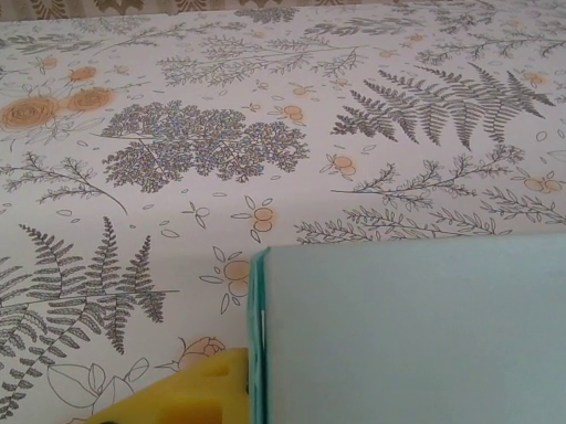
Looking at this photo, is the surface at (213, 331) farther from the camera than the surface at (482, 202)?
No
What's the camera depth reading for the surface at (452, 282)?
Roughly 6.4 cm
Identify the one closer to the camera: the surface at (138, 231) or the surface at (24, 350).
The surface at (24, 350)
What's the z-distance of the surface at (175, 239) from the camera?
Roughly 21.1 cm
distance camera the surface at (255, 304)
Roughly 6.6 cm
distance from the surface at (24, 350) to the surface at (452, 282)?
Roughly 17.3 cm
